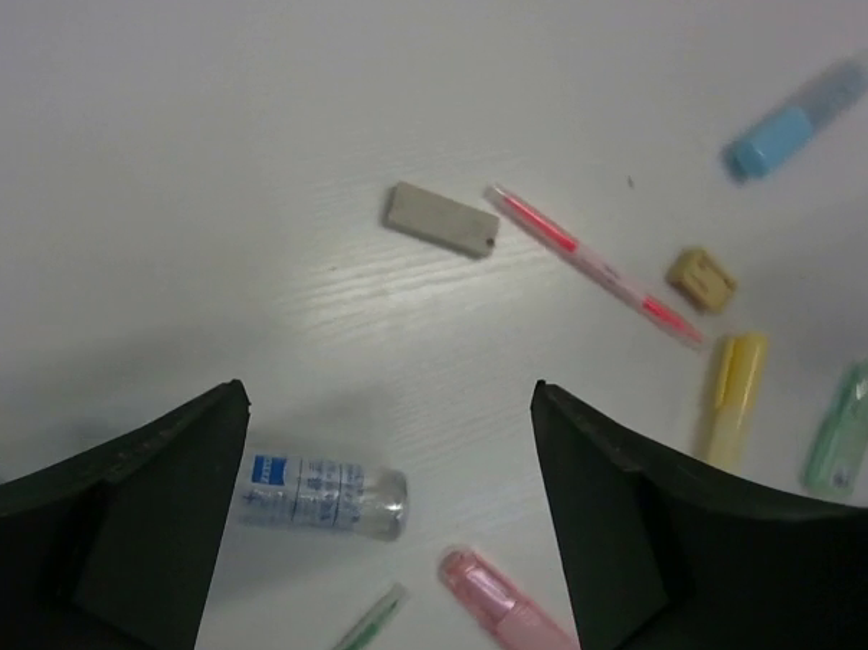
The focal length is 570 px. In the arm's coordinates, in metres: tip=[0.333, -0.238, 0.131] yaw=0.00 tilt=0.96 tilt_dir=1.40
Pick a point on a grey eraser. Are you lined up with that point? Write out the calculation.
Grey eraser: pixel (441, 217)
Spot straight below the gripper: (333, 382)
Error right in the picture: about 0.051 m
Error up in the picture: about 0.080 m
Picture right, in the arm's axes = (cos(yaw), sin(yaw)) = (cos(0.00), sin(0.00)) = (1.000, 0.000)
Picture up, in the arm's axes = (-sin(yaw), cos(yaw)) = (0.000, 1.000)
Move = error right * picture right + error up * picture up = 0.051 * (1.000, 0.000) + 0.080 * (0.000, 1.000) = (0.051, 0.080) m
New position = tip + move = (0.333, -0.238) + (0.051, 0.080) = (0.384, -0.158) m
Distance to move = sqrt(0.051^2 + 0.080^2) = 0.095 m
Lined up (within 0.02 m)? 0.095 >= 0.02, so no
